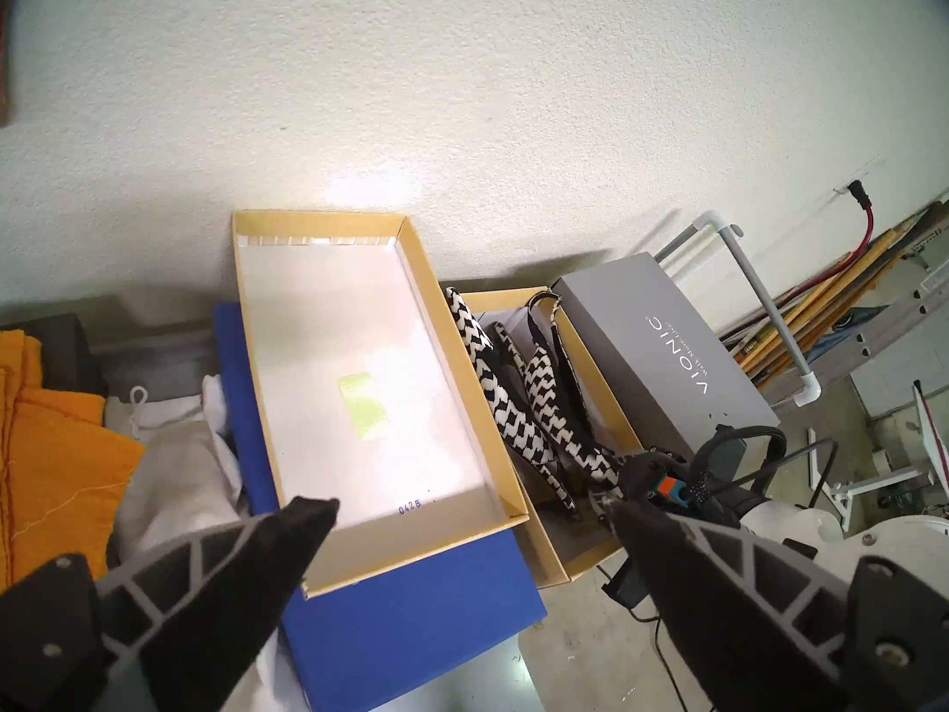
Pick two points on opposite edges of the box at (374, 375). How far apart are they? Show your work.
Physical span: about 15.6 cm
Edges: (259, 408), (465, 350)
Apparent span = sqrt((465 - 259)^2 + (408 - 350)^2) = 214 px
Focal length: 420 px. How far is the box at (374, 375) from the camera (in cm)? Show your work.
Depth = focal length * physical span / apparent span = 420 * 15.6 / 214 = 30.6 cm
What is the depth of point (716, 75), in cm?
33.6
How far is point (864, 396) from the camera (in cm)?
334.3
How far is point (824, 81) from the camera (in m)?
0.371
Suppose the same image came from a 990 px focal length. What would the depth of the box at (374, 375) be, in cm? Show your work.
Depth = focal length * physical span / apparent span = 990 * 15.6 / 214 = 72.2 cm
